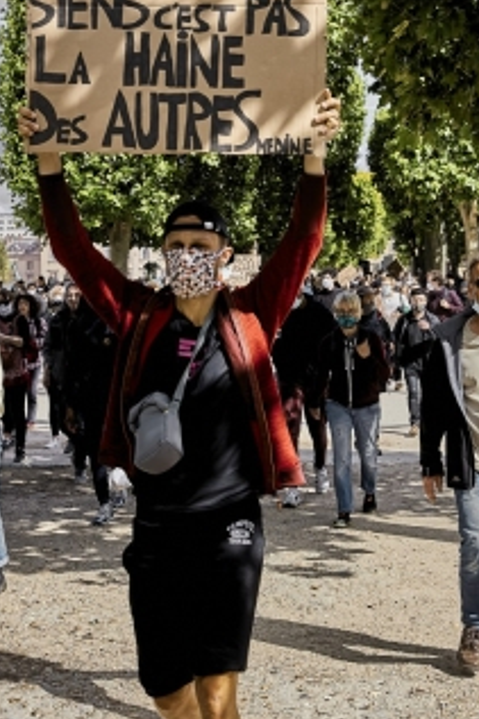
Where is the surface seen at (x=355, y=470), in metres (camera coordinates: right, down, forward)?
(1.14, 1.09, 12.64)

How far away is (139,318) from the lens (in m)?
4.02

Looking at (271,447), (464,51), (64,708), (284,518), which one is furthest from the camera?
(284,518)

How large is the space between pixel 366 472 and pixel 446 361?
448cm

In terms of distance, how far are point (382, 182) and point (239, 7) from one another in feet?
169

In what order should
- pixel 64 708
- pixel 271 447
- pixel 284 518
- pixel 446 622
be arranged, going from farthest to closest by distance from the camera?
pixel 284 518
pixel 446 622
pixel 64 708
pixel 271 447

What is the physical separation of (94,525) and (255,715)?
183 inches

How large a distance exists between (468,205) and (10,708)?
36.7m

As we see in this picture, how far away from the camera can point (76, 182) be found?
30.2 meters

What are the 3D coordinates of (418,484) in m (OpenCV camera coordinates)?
(1.70, 1.18, 12.16)

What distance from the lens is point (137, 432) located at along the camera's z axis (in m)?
3.81

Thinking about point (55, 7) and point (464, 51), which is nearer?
point (55, 7)

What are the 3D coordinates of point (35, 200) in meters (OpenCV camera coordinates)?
(-5.16, -4.01, 31.83)

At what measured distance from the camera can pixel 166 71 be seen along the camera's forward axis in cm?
453

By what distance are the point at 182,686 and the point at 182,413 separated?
2.89 feet

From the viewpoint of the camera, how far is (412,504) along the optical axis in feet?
36.1

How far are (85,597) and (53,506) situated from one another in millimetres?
3311

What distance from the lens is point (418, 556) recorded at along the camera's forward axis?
888 cm

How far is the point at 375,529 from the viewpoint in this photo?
9.87 meters

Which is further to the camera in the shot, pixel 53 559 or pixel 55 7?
pixel 53 559

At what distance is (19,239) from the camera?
2501 inches

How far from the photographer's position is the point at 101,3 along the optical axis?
4551 mm
